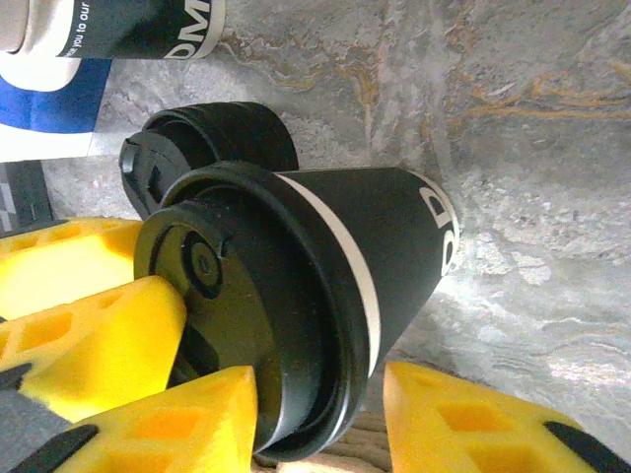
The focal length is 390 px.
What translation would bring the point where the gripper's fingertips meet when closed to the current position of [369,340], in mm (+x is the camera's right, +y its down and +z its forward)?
(12, -10, 1)

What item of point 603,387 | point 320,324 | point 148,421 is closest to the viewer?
point 148,421

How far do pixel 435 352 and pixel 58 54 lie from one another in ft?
0.82

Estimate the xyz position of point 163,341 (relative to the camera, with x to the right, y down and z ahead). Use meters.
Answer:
(-0.040, 0.027, 0.101)

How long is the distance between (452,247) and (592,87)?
0.08 metres

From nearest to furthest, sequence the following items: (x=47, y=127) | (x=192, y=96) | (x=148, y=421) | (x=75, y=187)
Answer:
1. (x=148, y=421)
2. (x=192, y=96)
3. (x=47, y=127)
4. (x=75, y=187)

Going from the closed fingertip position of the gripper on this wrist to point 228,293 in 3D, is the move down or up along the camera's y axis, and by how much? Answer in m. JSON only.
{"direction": "up", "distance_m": 0.022}

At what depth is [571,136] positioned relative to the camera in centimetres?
14.5

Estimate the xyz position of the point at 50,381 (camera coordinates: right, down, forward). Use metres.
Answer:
(-0.053, 0.029, 0.076)

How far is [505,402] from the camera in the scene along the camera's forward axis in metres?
0.07

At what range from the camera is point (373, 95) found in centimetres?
19.3

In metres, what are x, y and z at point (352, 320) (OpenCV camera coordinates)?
(0.008, 0.019, 0.088)

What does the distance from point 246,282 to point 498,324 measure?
5.50 inches

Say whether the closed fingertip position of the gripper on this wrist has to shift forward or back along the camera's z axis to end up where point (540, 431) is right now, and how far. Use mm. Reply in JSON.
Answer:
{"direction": "back", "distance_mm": 33}

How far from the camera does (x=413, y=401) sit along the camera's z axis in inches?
2.78

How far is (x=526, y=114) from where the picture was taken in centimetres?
15.3

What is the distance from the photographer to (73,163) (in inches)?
17.85

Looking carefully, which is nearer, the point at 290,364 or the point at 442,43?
the point at 290,364

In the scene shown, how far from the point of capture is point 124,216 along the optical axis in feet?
1.31

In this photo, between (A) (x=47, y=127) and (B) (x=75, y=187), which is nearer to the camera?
(A) (x=47, y=127)

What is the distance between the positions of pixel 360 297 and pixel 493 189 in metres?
0.10

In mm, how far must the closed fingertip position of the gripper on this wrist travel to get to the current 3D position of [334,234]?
36

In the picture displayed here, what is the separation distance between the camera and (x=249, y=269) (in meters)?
0.09

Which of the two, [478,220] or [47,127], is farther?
[47,127]

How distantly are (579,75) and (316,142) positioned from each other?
126 mm

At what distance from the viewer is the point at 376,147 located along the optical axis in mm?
199

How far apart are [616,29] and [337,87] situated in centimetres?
11.8
